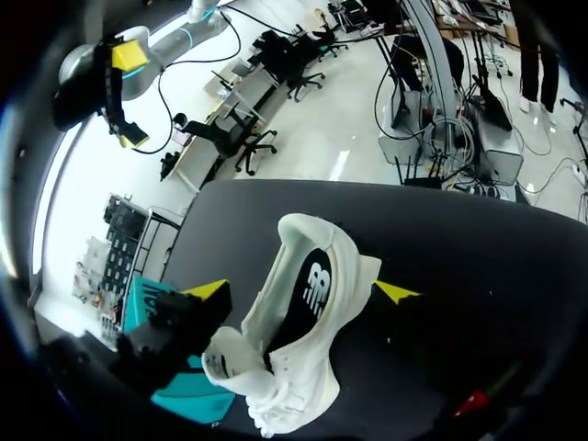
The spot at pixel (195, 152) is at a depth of 270.0 cm.
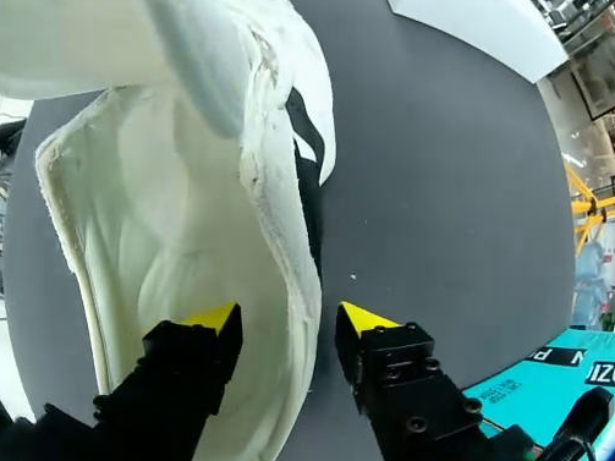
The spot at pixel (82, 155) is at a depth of 12.4 cm.
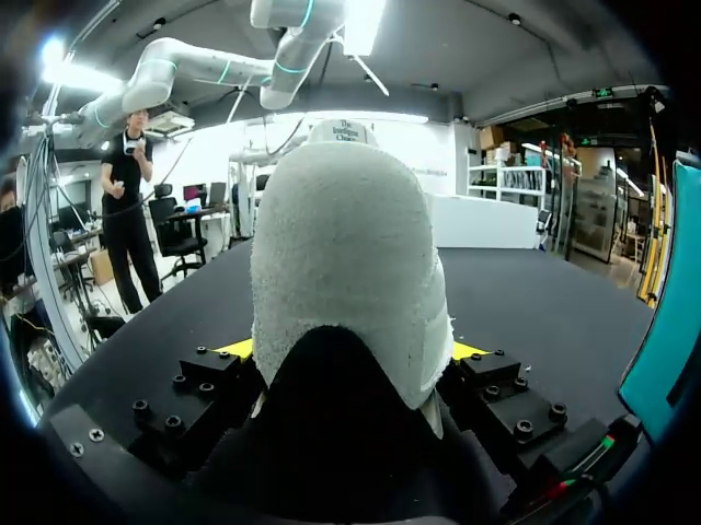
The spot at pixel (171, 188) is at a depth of 199.6 cm.
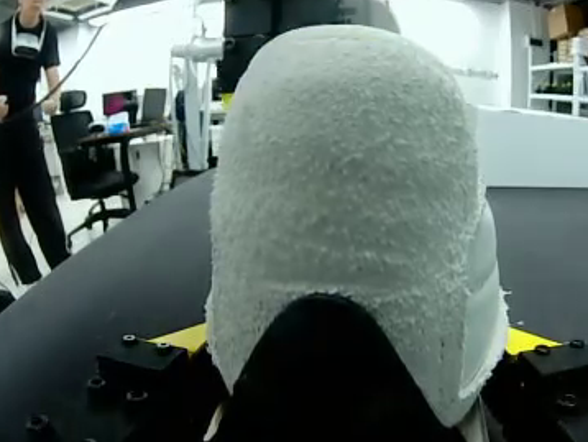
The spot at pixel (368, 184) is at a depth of 6.9 cm.
